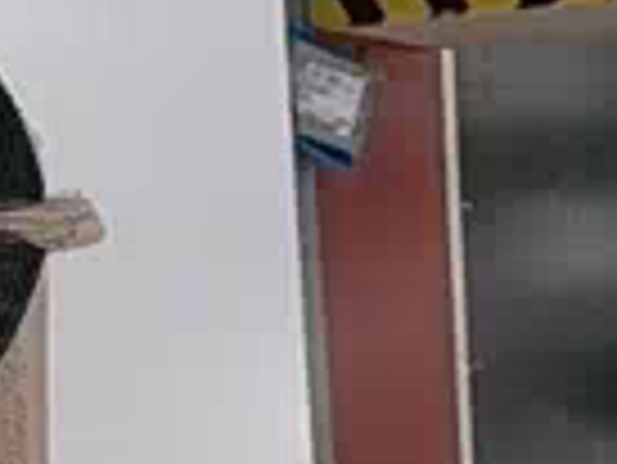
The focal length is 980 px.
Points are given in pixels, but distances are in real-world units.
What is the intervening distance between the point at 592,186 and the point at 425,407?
2377 mm

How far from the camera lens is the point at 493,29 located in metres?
2.447

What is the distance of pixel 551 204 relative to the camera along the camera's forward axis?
407.0 centimetres

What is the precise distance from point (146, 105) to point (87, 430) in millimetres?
109

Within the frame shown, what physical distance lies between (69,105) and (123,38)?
0.036 m

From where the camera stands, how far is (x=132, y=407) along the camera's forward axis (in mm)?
327

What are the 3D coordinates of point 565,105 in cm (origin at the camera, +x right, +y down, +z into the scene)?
(115.7, -56.7, 431.7)

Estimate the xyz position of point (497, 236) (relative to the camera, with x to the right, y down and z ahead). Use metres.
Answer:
(0.675, 0.016, 3.434)

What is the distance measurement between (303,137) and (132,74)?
1.674 m

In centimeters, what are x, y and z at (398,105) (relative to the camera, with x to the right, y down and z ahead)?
(24.9, -34.4, 264.5)

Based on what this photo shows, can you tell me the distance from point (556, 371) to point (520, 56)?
1.359 meters

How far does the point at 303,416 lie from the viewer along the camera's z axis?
42.2cm

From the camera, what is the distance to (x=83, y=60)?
1.011ft

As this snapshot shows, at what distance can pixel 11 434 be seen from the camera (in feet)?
0.911

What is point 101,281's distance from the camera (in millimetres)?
313

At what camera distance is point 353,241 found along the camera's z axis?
238.0 cm

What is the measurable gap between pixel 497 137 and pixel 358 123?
153.6 cm

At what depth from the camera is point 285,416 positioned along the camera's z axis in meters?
0.410
